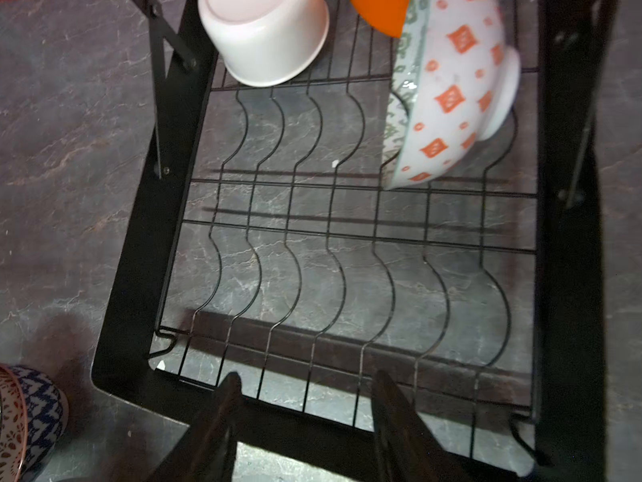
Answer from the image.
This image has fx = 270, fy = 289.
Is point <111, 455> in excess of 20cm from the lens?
yes
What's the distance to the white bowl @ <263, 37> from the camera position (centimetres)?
20.1cm
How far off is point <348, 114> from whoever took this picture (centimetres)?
25.2cm
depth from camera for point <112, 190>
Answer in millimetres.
298mm
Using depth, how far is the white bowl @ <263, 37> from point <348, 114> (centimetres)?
9.2cm
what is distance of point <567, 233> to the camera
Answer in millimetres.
167mm
